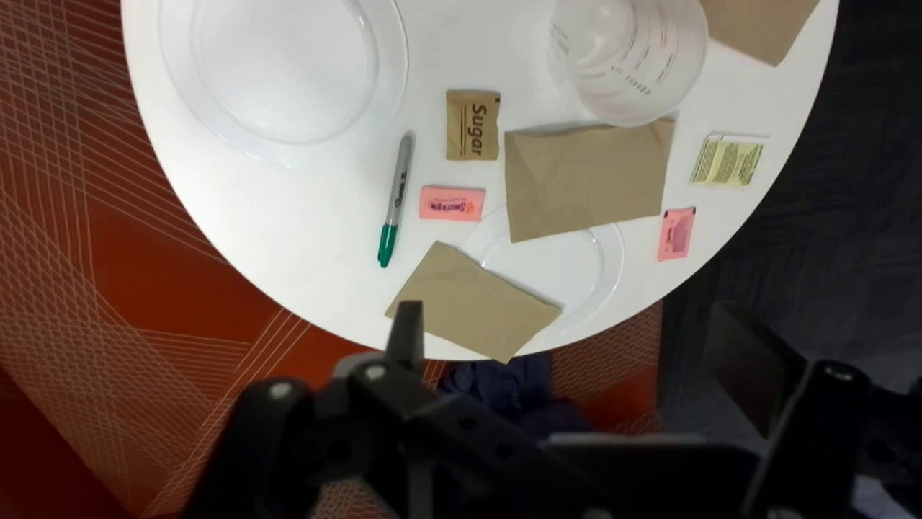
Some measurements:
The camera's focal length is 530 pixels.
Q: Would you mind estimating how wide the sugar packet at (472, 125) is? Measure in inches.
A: It measures about 1.8 in.
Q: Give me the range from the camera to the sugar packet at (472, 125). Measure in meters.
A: I'd say 0.470 m.
